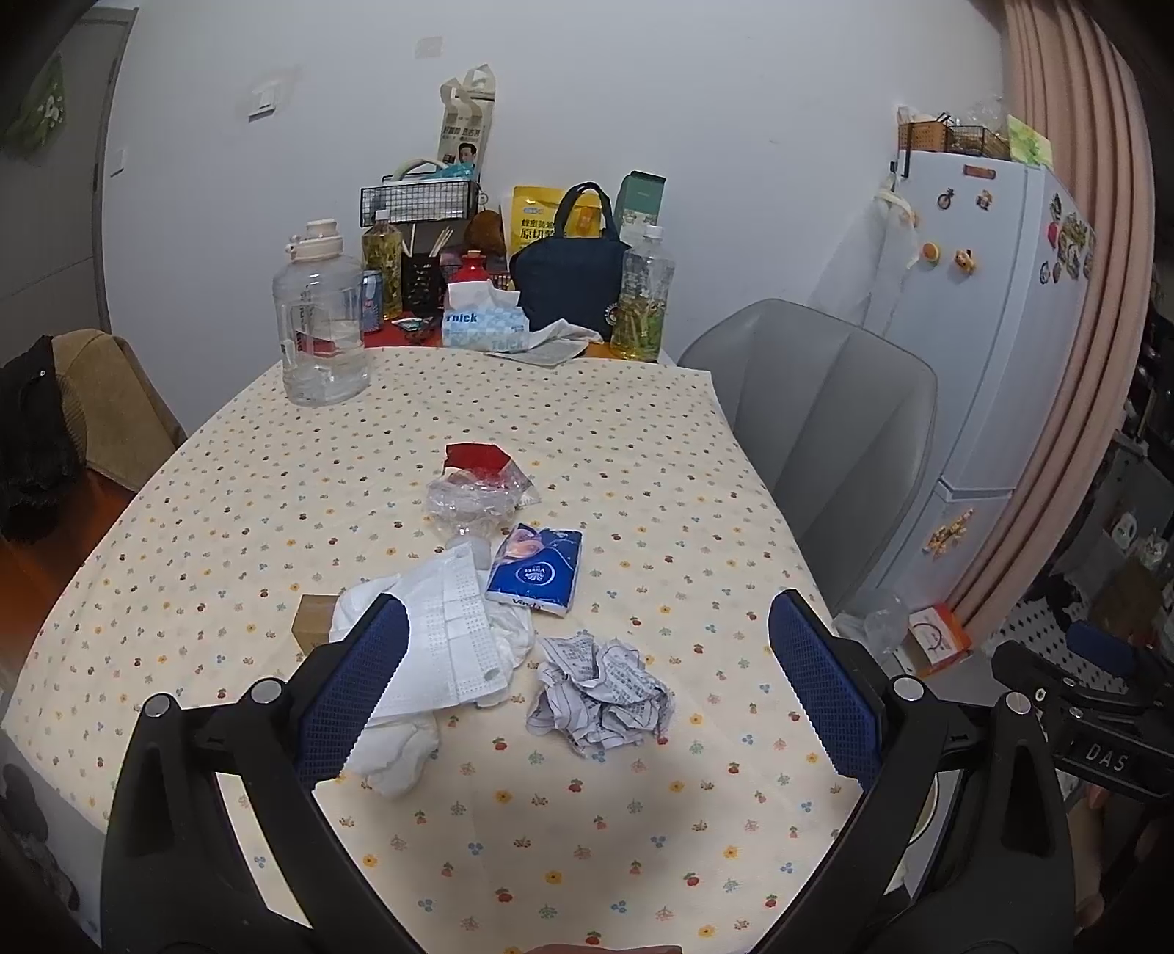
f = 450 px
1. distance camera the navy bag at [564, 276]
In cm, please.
I'd say 73.6 centimetres.
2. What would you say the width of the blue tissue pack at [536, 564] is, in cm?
Around 5.8 centimetres across.
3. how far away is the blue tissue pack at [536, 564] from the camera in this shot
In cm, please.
Around 29.4 centimetres.
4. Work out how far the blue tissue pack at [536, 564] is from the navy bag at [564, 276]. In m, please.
That's roughly 0.596 metres.
